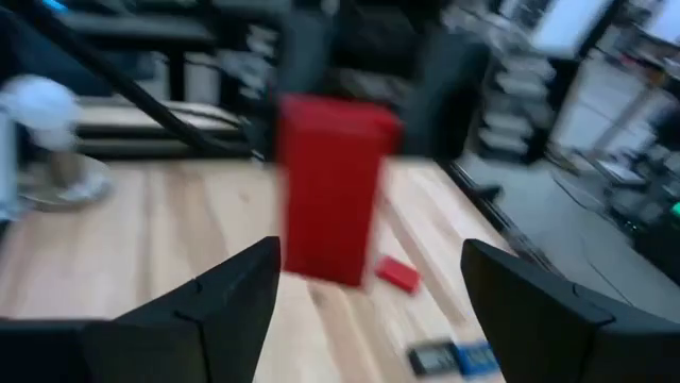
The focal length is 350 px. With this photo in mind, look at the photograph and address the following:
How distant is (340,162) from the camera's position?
4.40 inches

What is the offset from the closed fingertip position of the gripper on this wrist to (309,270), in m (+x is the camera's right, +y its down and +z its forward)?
(-0.022, 0.009, 0.016)

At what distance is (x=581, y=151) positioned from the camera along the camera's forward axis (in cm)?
346.8

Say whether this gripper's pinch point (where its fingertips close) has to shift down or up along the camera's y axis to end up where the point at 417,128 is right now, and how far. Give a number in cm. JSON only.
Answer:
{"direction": "up", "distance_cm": 4.2}

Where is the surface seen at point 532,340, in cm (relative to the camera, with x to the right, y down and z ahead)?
(4.1, 3.2, 7.3)

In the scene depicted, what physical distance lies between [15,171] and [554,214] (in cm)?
289.5

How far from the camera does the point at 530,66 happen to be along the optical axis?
16.3 centimetres

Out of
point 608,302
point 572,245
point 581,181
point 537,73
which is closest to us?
point 608,302

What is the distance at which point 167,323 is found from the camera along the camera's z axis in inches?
2.19

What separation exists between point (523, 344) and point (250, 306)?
0.205 ft

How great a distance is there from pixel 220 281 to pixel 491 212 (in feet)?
2.264

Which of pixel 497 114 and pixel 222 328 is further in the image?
pixel 497 114

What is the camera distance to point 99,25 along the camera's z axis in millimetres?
723

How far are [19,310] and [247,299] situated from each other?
1.337 ft

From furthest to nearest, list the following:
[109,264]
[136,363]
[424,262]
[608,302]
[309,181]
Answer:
1. [424,262]
2. [109,264]
3. [309,181]
4. [608,302]
5. [136,363]

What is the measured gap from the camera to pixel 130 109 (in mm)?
616

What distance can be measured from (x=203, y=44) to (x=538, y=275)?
933mm

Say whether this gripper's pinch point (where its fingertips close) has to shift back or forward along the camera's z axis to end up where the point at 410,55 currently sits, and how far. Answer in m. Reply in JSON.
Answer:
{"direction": "forward", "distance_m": 0.066}

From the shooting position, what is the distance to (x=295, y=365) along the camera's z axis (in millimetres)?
374

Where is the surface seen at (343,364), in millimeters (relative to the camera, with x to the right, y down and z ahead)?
(3, 194, 390)

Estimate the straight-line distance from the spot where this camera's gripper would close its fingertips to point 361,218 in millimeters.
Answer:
13

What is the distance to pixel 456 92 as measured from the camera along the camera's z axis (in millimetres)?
153

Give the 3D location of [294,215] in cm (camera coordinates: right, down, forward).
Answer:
(-1.6, 0.8, 12.0)

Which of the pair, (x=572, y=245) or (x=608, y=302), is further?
(x=572, y=245)

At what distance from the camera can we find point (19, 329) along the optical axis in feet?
0.114

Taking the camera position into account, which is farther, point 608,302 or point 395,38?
point 395,38

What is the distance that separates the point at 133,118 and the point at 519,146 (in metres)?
0.623
